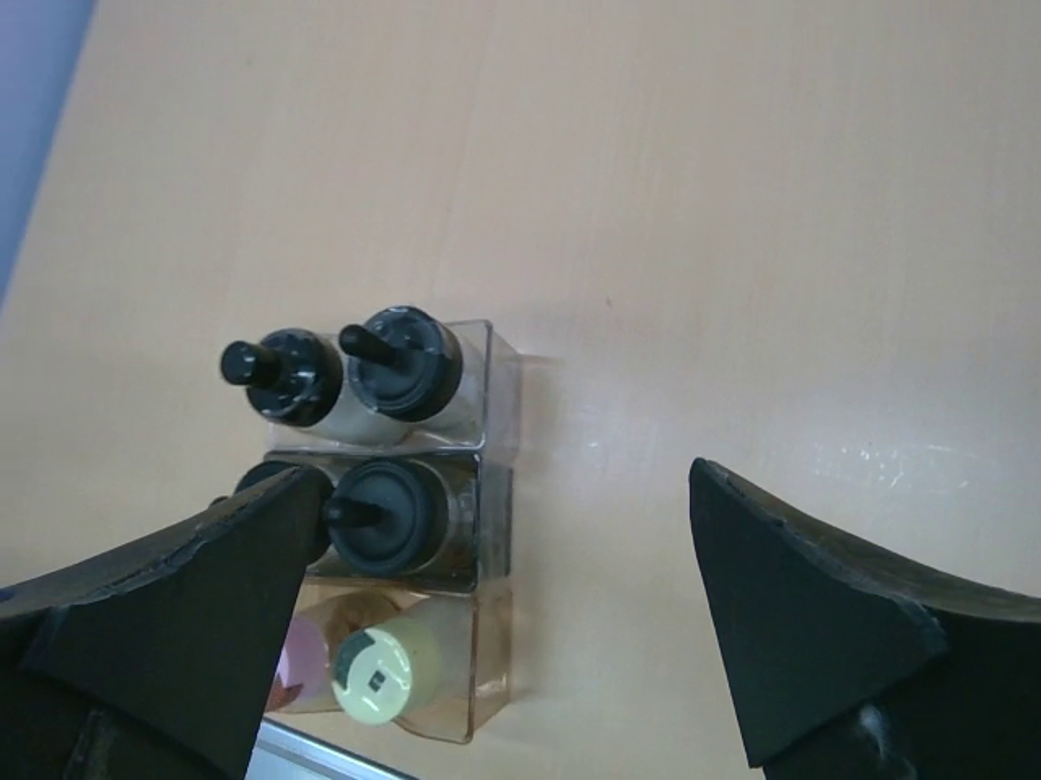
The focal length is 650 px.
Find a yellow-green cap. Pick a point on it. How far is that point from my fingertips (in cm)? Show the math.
Where the fingertips would meet: pixel (501, 477), depth ≈ 14.9 cm
Yellow-green cap: pixel (387, 662), depth ≈ 31.6 cm
Forward = object depth - fingertip depth = 31.6 - 14.9 = 16.7 cm
Right of the fingertips ≈ -6.2 cm
Down from the fingertips ≈ 11.3 cm
Distance = √(forward² + right² + down²) = √(16.7² + (-6.2)² + 11.3²) = 21.1 cm
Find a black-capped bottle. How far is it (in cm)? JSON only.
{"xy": [290, 374], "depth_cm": 36.2}
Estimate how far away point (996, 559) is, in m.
0.33
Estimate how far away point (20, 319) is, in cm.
64.7
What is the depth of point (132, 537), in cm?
53.6
